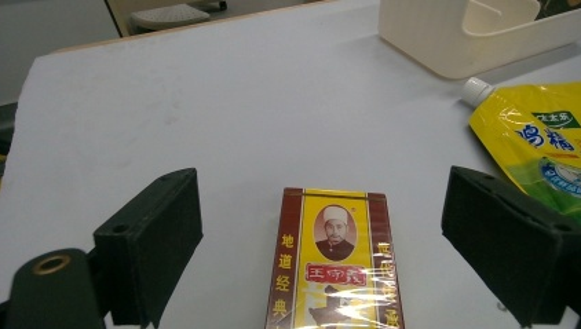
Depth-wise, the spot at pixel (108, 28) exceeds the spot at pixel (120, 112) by 0.890 metres.
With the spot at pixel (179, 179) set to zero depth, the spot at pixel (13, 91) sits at 1.045 metres.
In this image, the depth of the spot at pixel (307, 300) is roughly 0.130 metres.
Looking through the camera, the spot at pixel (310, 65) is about 0.316 metres away.
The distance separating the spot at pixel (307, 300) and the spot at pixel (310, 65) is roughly 0.249 metres.
